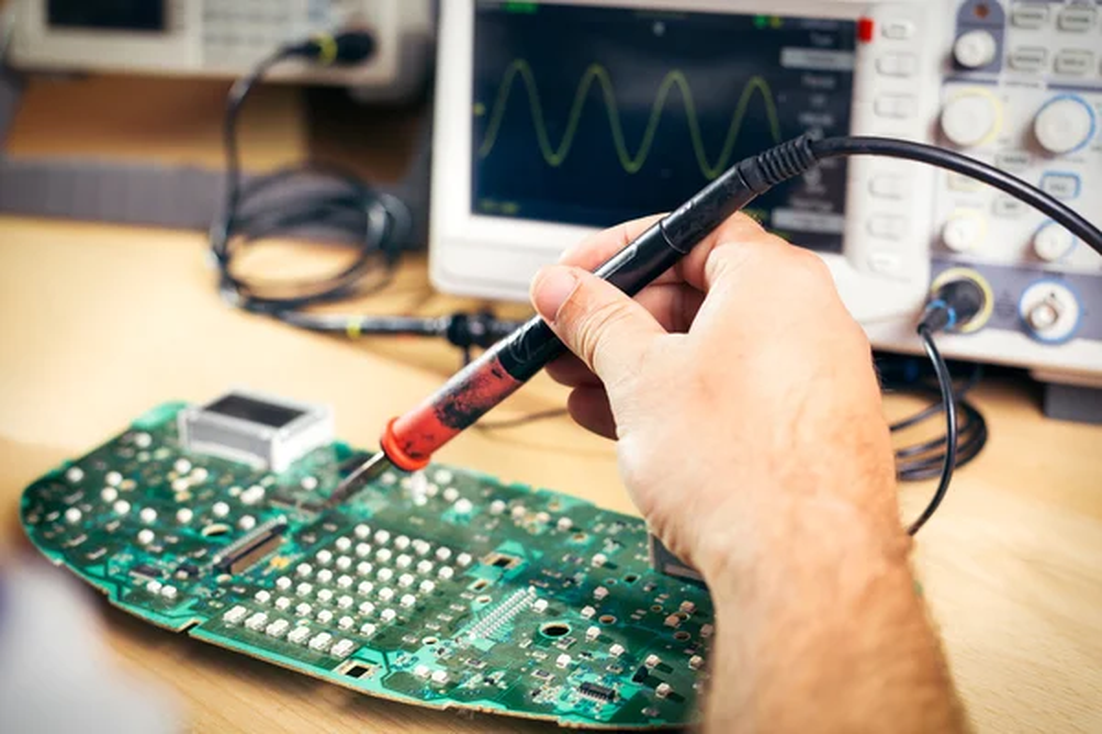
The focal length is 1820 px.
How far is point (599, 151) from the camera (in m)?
0.744
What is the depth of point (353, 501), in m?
0.624
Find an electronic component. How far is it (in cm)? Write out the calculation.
Pixel: (381, 584)
Endpoints: (22, 501), (706, 650)
Apparent span = sqrt((706 - 22)^2 + (650 - 501)^2) = 700 px
Physical span ≈ 22.0 cm
Depth = focal length * physical span / apparent span = 1820 * 22.0 / 700 = 57.2 cm
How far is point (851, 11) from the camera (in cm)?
69.0
